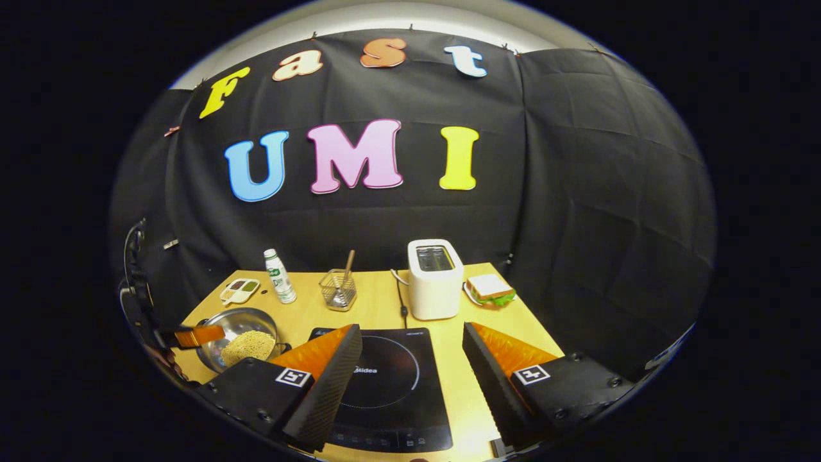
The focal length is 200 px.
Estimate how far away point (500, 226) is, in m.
1.029
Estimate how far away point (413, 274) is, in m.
0.464
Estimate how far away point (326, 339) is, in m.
0.114
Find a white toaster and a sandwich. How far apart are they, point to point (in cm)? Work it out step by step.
White toaster: at (434, 264), depth ≈ 52.7 cm
Sandwich: at (489, 289), depth ≈ 53.1 cm
Gap across the image ≈ 18.2 cm
Depth gap = 53.1 - 52.7 = 0.4 cm
Distance = √(gap across the image² + depth gap²) = √(18.2² + 0.4²) = 18.2 cm
